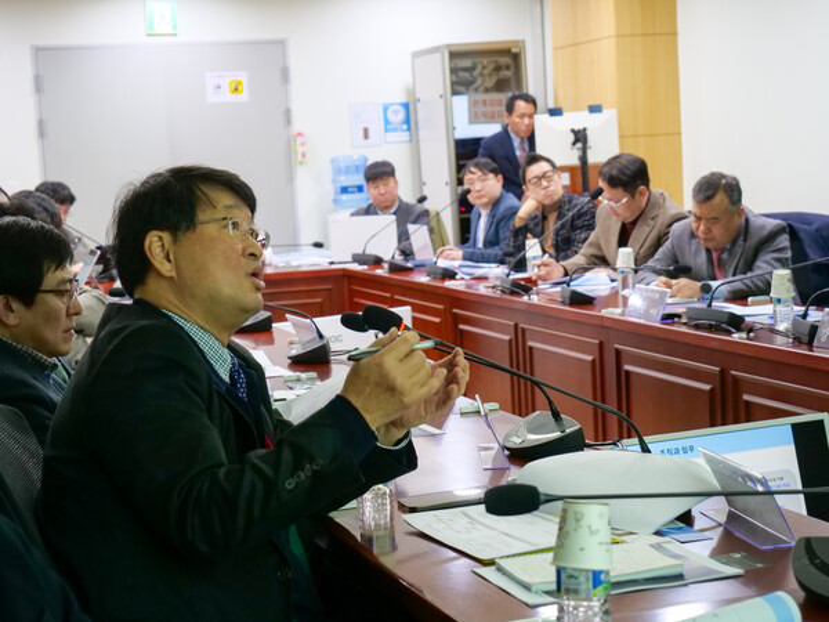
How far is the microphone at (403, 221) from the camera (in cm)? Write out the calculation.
Opposite edges: (353, 211), (412, 258)
True size parallel to the image plane ≈ 40.1 cm
Size in pixels = √((412 − 353)² + (258 − 211)²) = 75 px
Focal length ≈ 1530 px
Distance from the camera = focal length × true size ÷ size in pixels = 1530 × 40.1 ÷ 75 = 818.0 cm
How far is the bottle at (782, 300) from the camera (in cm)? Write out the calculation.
Opposite edges: (782, 268), (782, 332)
True size parallel to the image plane ≈ 19.2 cm
Size in pixels = 332 − 268 = 64 px
Distance from the camera = focal length × true size ÷ size in pixels = 1530 × 19.2 ÷ 64 = 459.0 cm
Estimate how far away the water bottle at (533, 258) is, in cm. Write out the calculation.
Opposite edges: (529, 238), (532, 272)
True size parallel to the image plane ≈ 15.0 cm
Size in pixels = √((532 − 529)² + (272 − 238)²) = 34 px
Distance from the camera = focal length × true size ÷ size in pixels = 1530 × 15.0 ÷ 34 = 675.0 cm
